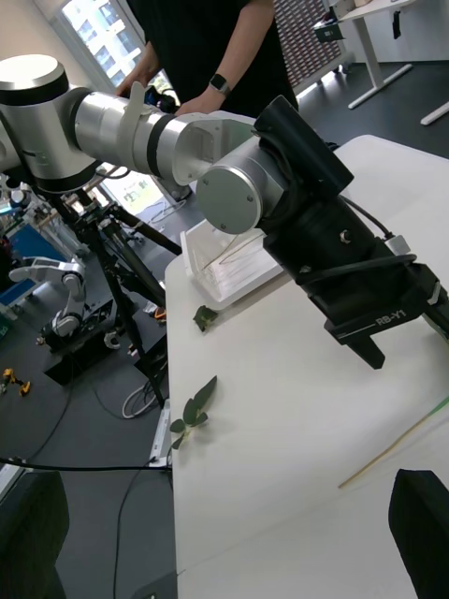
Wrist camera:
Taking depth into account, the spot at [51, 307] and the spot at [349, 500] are 405 cm apart.
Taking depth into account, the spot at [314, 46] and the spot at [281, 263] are 403 cm apart.
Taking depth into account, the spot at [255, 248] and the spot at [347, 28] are 335 cm apart.
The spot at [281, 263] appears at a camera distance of 36 cm.
